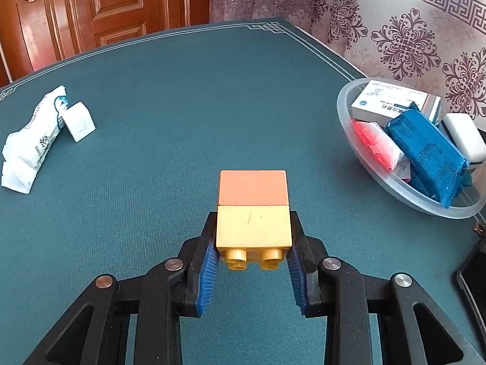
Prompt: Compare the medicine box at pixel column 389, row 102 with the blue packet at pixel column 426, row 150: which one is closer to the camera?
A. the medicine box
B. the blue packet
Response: B. the blue packet

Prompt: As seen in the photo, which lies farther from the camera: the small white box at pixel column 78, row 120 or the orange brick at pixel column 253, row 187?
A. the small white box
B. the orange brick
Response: A. the small white box

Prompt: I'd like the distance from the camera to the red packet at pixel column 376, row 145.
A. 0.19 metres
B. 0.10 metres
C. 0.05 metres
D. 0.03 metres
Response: A. 0.19 metres

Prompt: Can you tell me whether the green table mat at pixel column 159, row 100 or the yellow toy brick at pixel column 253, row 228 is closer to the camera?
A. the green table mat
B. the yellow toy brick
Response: B. the yellow toy brick

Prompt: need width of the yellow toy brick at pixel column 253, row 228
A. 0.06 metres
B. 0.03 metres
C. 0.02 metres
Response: B. 0.03 metres

